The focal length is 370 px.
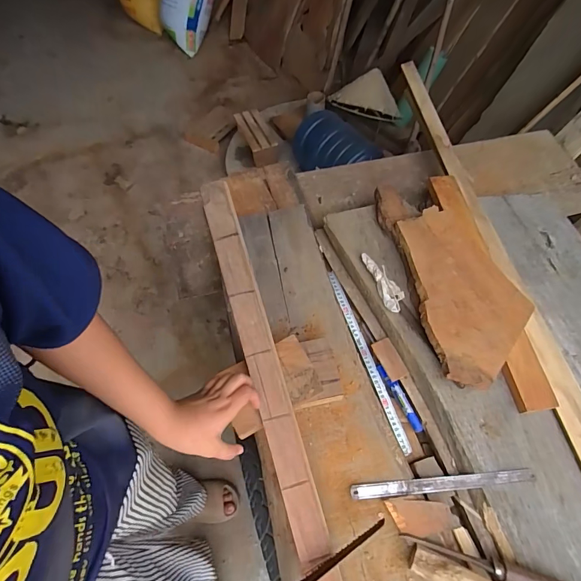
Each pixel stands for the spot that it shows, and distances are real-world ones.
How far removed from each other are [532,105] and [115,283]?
6.010 feet

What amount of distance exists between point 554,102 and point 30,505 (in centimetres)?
154.3

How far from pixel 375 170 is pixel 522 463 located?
74.2 cm

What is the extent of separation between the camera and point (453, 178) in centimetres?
88.1

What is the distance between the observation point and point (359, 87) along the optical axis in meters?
1.79

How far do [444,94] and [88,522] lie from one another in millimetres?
2097

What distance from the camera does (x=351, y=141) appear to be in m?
1.58

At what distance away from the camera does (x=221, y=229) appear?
0.61 m

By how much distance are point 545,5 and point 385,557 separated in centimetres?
196.5

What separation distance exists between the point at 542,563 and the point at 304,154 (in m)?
1.57

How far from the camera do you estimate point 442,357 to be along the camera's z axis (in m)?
0.65

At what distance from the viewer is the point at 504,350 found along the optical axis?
66.7 cm

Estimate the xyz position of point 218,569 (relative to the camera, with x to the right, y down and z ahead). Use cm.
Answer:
(-21.1, 82.5, 108.6)

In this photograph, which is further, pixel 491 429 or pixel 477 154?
pixel 477 154

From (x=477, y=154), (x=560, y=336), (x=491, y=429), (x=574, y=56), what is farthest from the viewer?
(x=574, y=56)

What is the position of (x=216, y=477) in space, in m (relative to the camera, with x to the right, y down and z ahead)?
(-0.249, 0.627, 1.237)

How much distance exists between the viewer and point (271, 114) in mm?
2105

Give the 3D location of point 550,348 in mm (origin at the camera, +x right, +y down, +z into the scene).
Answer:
(486, 108, 689)

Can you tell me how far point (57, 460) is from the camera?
0.670ft

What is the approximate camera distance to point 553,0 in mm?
1425

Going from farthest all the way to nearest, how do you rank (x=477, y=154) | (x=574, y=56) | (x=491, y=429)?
(x=574, y=56) > (x=477, y=154) > (x=491, y=429)

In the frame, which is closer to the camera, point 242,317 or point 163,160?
point 242,317

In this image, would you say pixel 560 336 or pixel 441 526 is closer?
pixel 441 526
